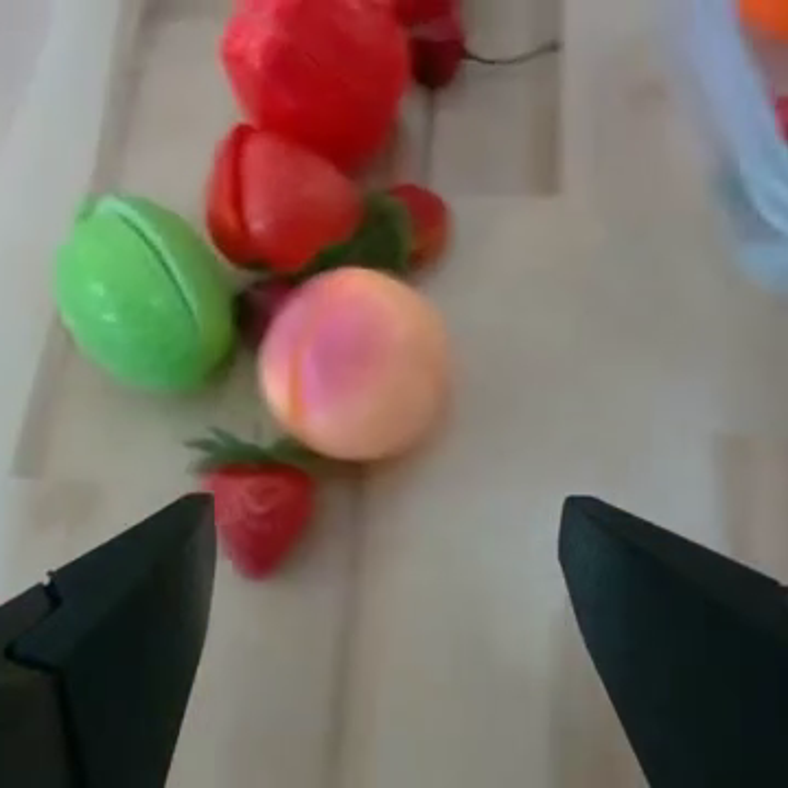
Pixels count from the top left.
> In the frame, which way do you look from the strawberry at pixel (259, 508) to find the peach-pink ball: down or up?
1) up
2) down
1
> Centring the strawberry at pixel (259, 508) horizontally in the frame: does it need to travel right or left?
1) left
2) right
2
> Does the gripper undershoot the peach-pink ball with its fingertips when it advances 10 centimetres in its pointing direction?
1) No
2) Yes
1
